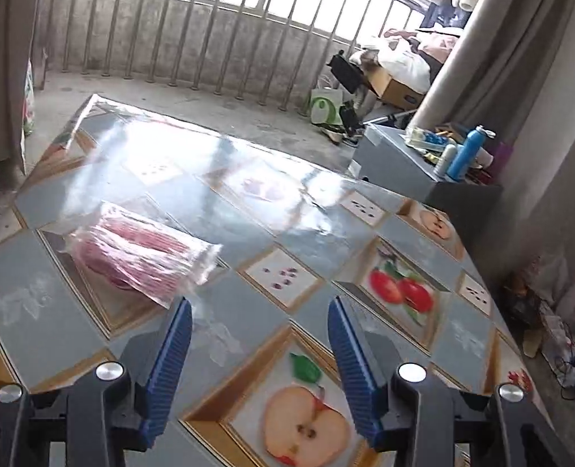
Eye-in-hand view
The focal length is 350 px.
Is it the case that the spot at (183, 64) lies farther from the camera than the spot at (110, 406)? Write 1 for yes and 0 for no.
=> 1
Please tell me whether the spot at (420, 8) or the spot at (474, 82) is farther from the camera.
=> the spot at (420, 8)
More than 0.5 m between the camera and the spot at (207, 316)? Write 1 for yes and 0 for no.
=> 0
